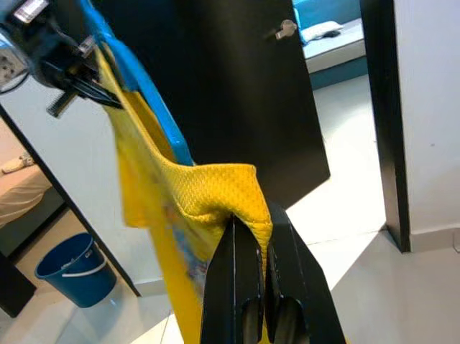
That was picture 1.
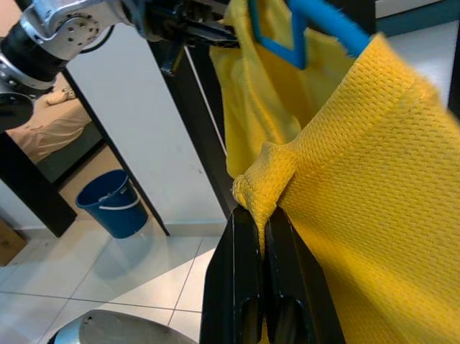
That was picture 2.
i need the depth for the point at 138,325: 370 mm.
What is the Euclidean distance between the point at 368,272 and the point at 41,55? 372 mm.
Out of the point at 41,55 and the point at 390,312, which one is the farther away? The point at 41,55.
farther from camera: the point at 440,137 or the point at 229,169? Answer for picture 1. The point at 440,137.
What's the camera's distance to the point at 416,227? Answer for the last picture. 75 mm.
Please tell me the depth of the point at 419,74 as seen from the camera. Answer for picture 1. 781 mm.
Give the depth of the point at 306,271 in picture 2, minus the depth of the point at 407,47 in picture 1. -689 mm.
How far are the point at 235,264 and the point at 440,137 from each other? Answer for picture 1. 986 mm.
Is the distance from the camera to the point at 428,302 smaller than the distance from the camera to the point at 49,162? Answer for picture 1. Yes.
